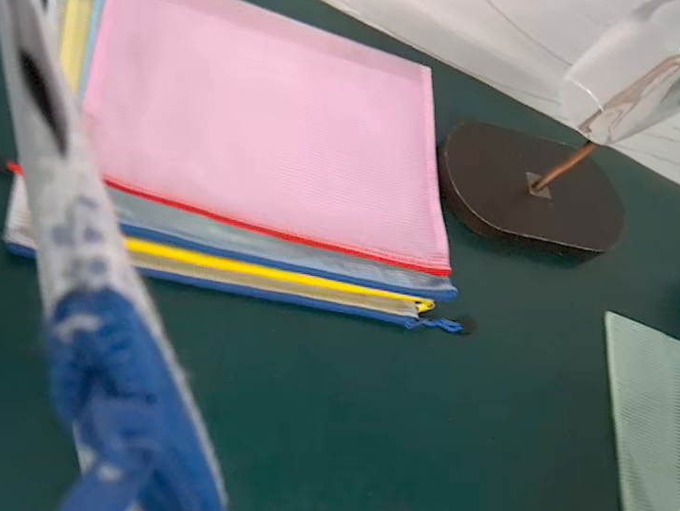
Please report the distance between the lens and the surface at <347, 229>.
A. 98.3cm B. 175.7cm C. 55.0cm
C
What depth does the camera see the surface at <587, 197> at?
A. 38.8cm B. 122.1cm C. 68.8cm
C
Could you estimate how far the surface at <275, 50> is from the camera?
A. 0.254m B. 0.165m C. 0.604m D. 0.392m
C
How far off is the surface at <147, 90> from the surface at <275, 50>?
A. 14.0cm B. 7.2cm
A
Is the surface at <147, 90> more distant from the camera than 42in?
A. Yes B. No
B
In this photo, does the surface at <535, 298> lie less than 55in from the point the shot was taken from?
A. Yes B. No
A
